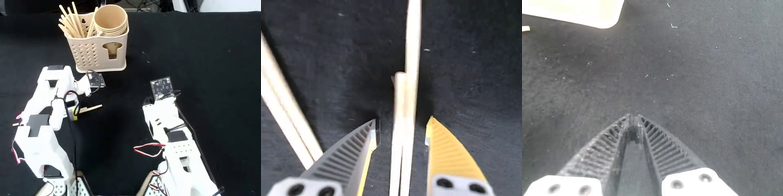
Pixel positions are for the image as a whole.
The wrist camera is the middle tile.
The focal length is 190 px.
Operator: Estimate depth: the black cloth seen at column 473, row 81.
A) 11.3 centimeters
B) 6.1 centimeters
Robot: A
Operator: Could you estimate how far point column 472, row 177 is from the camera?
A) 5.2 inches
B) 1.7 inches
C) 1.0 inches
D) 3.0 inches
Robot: D
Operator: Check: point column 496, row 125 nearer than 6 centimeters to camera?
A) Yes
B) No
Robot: B
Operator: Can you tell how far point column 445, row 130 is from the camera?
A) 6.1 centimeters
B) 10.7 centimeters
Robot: B
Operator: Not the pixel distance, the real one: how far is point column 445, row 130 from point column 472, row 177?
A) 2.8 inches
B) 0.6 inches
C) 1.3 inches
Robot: C
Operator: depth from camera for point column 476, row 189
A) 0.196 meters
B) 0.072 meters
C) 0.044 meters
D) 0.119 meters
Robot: B
